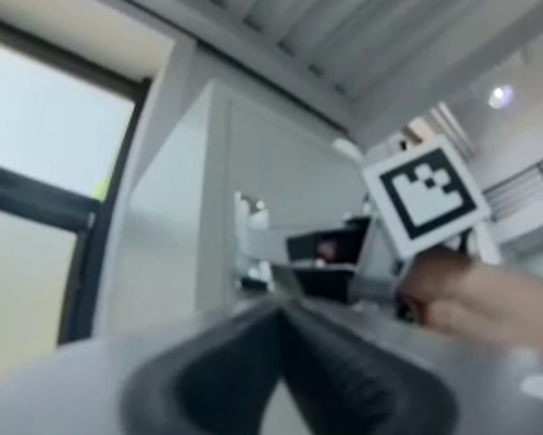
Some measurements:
distance camera the point at <226, 114>
Report lengths in inches. Roughly is fine. Just the number.
=> 14
How far back from the lens is the point at <131, 134>? Report lengths in inches. Roughly is fine. Just the number.
=> 40
What distance is the point at <448, 259> from the camera at? Report lengths in inches. Roughly is fine. Just the number.
=> 7
For this image, determine the depth of the point at <270, 211>. Report lengths in inches. Roughly is fine. Just the number.
=> 13
What's the z-distance of the point at <365, 285> from the camera? Report lengths in inches. Roughly is fine. Just the number.
=> 7
Farther one, the point at <422, 210> or the point at <131, 136>?
=> point at <131, 136>
